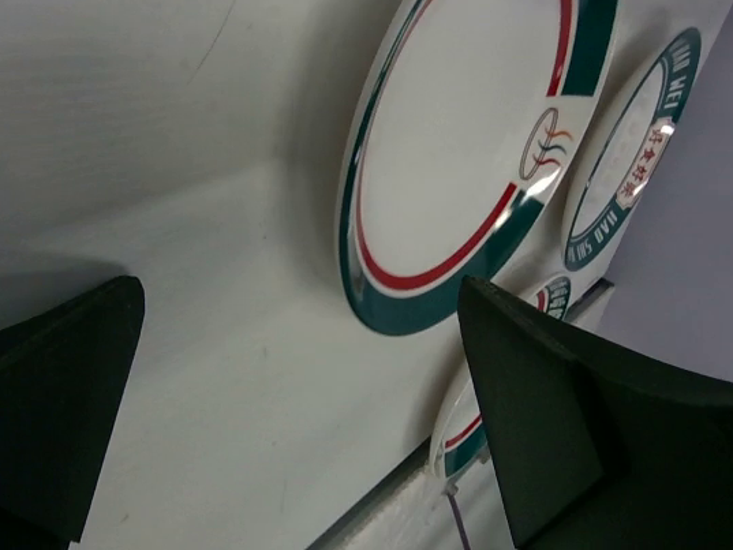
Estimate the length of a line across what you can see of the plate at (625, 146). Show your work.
Physical size ≈ 18.8 cm
Opposite edges: (563, 262), (687, 29)
Apparent size = √((687 − 563)² + (262 − 29)²) = 264 px
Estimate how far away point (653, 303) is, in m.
0.715
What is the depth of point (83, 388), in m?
0.113
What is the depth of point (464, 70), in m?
0.218
